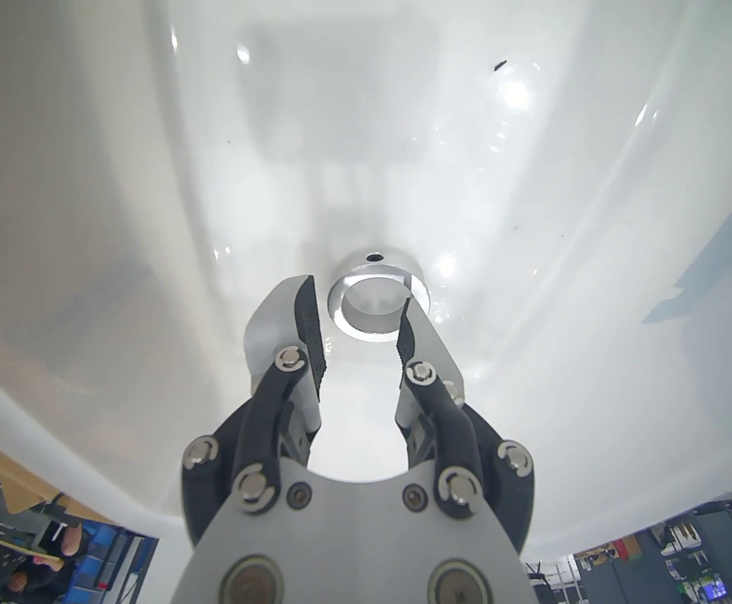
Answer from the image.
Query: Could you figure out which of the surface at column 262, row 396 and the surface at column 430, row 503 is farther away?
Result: surface at column 262, row 396
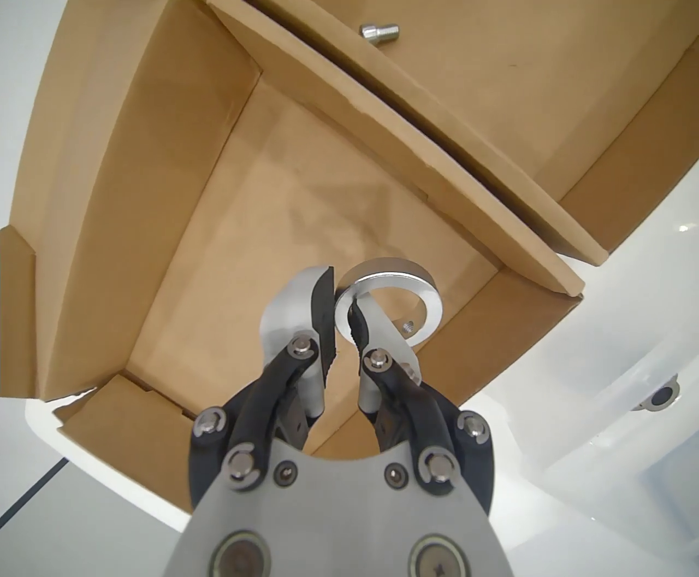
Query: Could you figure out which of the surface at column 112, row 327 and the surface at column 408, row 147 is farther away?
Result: surface at column 112, row 327
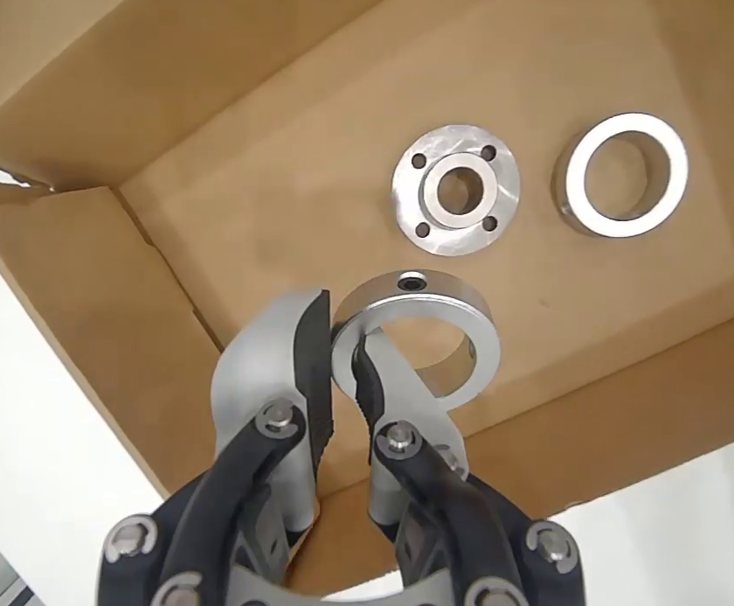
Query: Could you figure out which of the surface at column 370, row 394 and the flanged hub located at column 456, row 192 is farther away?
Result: flanged hub located at column 456, row 192
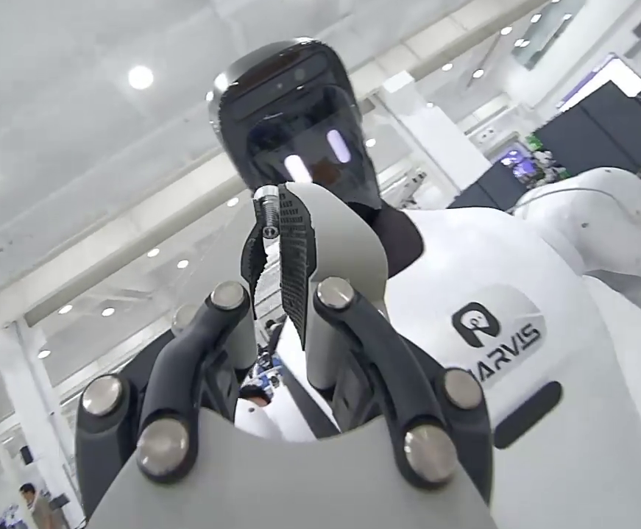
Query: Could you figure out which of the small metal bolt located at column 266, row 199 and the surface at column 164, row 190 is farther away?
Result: surface at column 164, row 190
